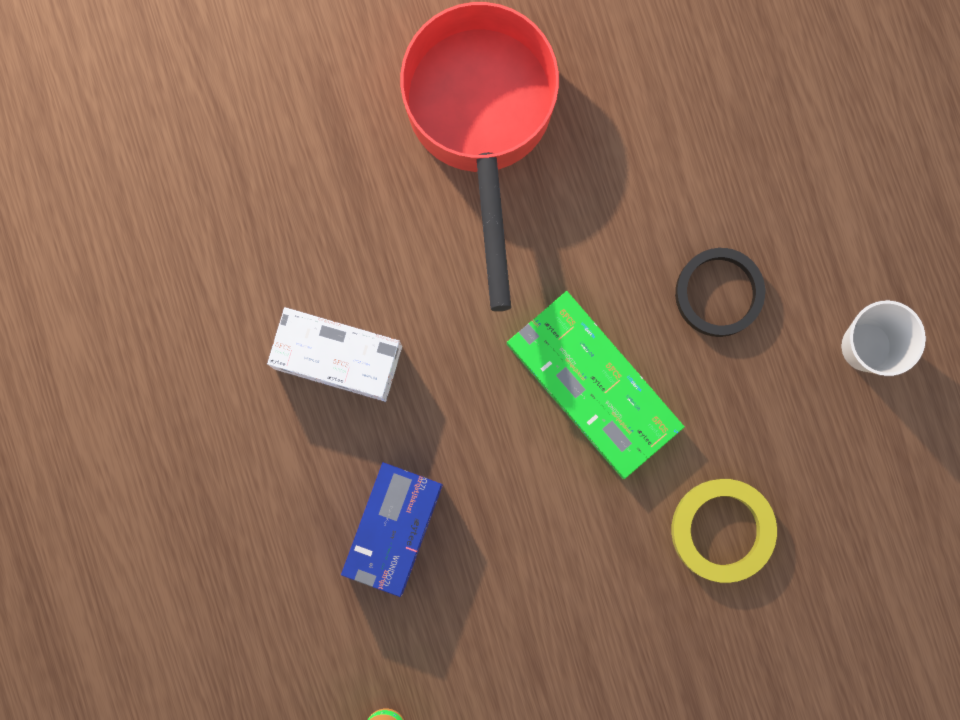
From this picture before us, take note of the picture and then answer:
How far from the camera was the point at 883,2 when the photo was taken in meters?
2.011

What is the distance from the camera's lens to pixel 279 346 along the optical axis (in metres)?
1.905

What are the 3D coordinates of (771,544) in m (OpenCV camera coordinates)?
(0.318, 0.201, 1.939)

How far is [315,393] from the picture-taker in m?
1.976

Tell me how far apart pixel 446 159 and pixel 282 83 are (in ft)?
0.690

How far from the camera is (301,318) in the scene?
1.907 m

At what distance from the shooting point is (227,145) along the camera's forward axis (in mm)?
1998

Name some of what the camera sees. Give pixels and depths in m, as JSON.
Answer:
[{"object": "pot", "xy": [481, 104], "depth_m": 1.998}]

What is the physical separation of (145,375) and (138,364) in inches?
0.58

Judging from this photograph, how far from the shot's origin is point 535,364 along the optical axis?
1946mm

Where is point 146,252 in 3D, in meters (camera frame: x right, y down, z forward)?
(-0.373, -0.120, 1.988)

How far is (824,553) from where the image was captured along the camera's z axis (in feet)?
6.436

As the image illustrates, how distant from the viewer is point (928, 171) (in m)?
1.996

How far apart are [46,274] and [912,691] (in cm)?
106.3

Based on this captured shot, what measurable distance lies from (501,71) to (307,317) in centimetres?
36.1
